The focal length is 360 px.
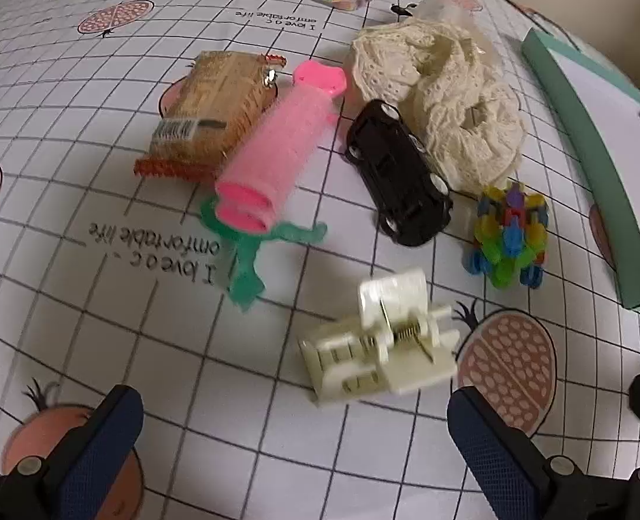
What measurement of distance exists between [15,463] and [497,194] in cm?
25.5

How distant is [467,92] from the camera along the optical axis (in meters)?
0.16

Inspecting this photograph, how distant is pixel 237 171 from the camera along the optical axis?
0.11m

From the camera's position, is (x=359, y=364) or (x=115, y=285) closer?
(x=359, y=364)

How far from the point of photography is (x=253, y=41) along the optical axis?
22.2 cm

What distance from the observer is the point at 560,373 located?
15.0 centimetres

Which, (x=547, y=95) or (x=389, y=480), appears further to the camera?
(x=547, y=95)

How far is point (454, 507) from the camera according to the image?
11.7 cm

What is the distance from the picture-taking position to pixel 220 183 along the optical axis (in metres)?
0.11

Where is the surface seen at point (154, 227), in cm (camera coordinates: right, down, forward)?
(-7.5, -1.6, 15.1)

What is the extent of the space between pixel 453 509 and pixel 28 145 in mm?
301

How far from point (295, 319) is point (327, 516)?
0.264 feet

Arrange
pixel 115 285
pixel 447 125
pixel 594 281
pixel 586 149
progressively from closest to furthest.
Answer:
pixel 115 285, pixel 447 125, pixel 594 281, pixel 586 149

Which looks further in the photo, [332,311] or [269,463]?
[332,311]

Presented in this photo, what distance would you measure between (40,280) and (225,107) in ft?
0.39

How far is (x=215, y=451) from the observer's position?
116 millimetres

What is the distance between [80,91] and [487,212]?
0.26 m

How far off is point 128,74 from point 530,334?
28.7 cm

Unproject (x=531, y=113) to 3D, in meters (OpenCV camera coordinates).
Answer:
(0.173, -0.121, 0.240)

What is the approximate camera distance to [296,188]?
0.17 metres

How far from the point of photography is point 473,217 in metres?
0.18

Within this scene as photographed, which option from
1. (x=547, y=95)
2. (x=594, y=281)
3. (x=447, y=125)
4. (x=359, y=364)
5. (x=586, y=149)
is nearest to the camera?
(x=359, y=364)

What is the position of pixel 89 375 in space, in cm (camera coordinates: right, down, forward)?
(-9.3, 4.6, 11.9)
